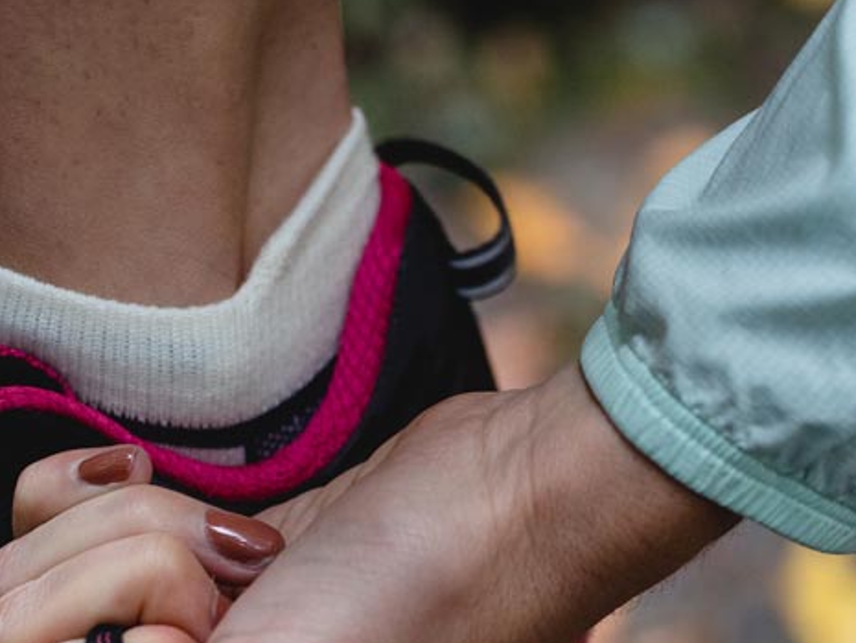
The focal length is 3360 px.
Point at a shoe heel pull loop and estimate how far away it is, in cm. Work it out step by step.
Pixel: (485, 255)
Edges: (420, 139), (503, 288)
Apparent span = sqrt((503 - 420)**2 + (288 - 139)**2) = 171 px
True span ~ 3.3 cm
Depth = focal length * true span / apparent span = 3360 * 3.3 / 171 = 64.8 cm
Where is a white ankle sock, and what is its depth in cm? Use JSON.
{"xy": [144, 334], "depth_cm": 57.7}
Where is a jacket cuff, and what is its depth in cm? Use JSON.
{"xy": [715, 452], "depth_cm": 52.8}
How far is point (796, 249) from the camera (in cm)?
51.5
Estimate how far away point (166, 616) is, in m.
0.542
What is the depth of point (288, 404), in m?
0.607
